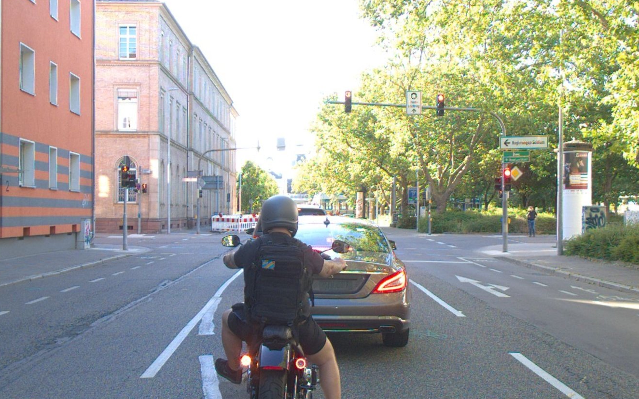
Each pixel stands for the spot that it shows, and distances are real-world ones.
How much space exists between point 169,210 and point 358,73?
3183 cm

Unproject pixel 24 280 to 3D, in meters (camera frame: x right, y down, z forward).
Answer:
(-6.44, 1.69, 16.99)

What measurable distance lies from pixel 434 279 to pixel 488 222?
117ft

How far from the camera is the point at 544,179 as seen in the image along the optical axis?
62784mm

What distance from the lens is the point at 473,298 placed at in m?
14.2

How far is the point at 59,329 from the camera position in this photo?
10372mm

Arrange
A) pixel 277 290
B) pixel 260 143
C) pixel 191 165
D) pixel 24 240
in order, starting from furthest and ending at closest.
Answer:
pixel 191 165 → pixel 260 143 → pixel 24 240 → pixel 277 290

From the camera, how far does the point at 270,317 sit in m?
4.77

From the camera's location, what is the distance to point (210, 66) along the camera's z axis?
68073mm

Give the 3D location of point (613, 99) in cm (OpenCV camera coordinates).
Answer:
(784, -255, 2082)

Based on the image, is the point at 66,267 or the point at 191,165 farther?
the point at 191,165

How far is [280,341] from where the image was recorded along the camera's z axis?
15.0ft

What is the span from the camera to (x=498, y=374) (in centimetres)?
739

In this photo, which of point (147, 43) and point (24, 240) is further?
point (147, 43)

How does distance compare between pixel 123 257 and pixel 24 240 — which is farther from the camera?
pixel 123 257

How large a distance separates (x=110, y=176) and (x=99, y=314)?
37.7m

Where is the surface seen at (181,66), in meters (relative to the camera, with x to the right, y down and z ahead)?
(-10.09, -9.26, 57.11)

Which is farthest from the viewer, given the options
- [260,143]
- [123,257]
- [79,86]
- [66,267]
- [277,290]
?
[260,143]

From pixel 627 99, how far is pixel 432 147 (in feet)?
123

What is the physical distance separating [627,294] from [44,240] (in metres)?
18.4

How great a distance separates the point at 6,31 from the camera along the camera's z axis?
2199 cm

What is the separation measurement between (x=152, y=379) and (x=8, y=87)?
57.0 ft

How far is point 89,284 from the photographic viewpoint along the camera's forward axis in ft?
54.2
